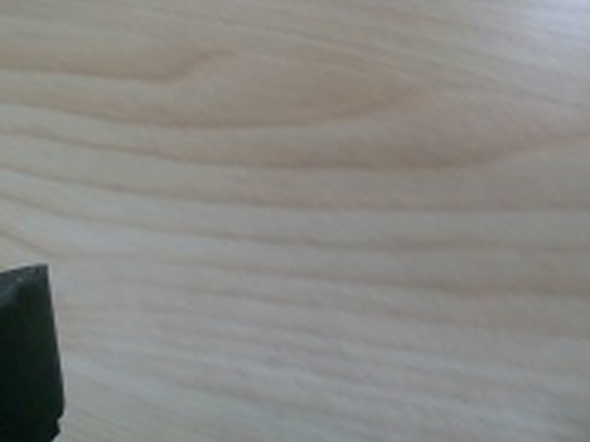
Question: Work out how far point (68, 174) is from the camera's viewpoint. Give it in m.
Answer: 0.157 meters.

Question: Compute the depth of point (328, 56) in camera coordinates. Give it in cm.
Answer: 16.9 centimeters.

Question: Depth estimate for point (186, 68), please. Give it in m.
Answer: 0.172 meters.

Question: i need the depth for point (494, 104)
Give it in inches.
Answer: 6.0 inches.

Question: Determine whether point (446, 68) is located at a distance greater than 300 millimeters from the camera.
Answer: No.

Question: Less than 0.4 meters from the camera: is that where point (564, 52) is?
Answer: Yes.

